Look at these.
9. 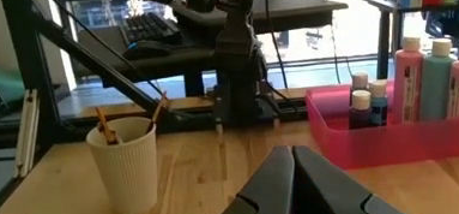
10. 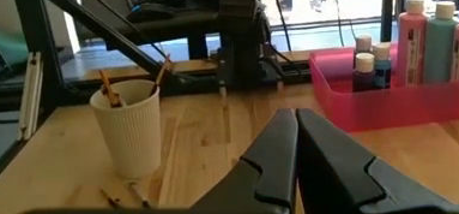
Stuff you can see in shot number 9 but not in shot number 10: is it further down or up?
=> up
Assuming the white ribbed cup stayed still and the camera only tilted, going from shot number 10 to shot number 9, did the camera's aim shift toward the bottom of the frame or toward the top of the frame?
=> toward the top of the frame
